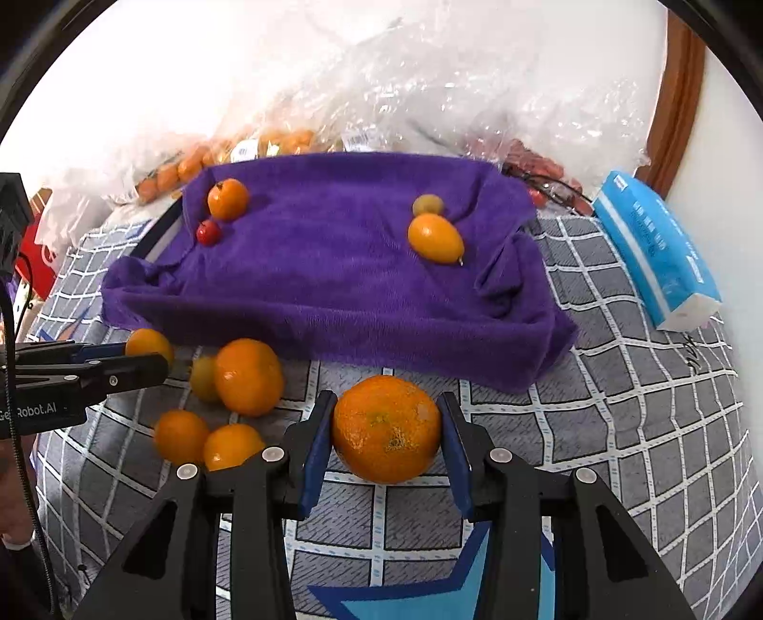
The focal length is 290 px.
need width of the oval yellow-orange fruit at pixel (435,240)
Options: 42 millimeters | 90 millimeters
42 millimeters
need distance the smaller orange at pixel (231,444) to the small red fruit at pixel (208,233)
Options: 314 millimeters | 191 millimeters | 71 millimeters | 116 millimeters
191 millimeters
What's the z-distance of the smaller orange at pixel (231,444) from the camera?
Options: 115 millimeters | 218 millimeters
115 millimeters
